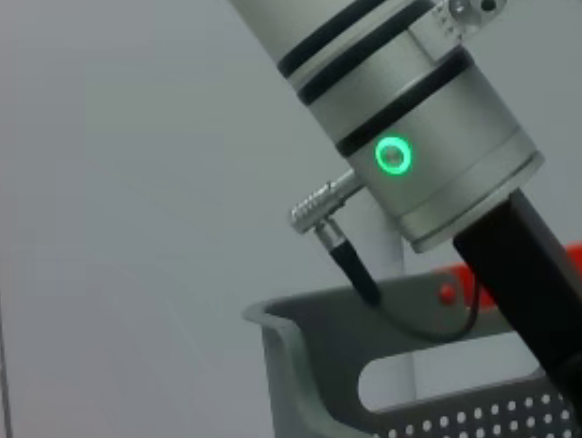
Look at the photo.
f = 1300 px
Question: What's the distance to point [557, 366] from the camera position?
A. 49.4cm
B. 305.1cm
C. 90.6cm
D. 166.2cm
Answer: A

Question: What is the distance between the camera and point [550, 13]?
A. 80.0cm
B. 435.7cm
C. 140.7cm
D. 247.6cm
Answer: A

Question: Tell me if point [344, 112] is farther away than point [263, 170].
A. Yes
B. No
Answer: B

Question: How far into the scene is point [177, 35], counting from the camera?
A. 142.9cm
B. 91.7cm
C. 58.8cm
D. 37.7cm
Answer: B

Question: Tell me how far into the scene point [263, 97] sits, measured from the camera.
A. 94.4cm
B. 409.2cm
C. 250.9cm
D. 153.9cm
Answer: A

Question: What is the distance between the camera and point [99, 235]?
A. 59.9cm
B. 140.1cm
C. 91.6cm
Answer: C

